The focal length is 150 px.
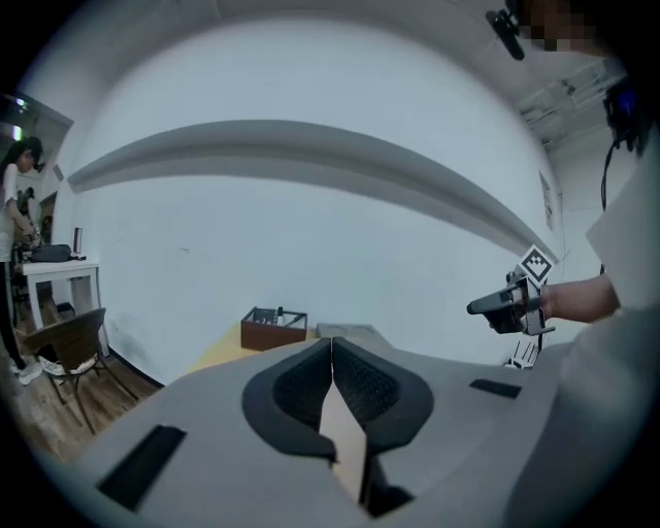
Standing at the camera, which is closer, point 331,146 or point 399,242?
point 331,146

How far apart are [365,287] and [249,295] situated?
0.487m

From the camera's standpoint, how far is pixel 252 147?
0.545 m

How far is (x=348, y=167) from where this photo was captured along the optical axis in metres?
0.598

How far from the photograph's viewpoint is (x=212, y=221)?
55.6cm

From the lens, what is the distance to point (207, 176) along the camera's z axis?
0.534 metres

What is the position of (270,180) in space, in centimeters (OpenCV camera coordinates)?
(-24.8, -33.8, 57.0)

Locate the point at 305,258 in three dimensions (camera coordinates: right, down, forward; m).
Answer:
(-0.102, -0.021, 0.609)

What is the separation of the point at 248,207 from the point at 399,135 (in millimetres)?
646

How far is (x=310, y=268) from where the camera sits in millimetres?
614

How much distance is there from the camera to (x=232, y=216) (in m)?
0.565

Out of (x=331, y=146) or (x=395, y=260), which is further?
(x=395, y=260)

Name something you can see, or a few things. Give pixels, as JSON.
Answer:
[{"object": "folder", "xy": [345, 442]}]

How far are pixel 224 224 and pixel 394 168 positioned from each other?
767 mm

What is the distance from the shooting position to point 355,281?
63.7cm

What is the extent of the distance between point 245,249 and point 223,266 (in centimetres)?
12.8

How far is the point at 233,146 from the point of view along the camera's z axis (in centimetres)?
53.3
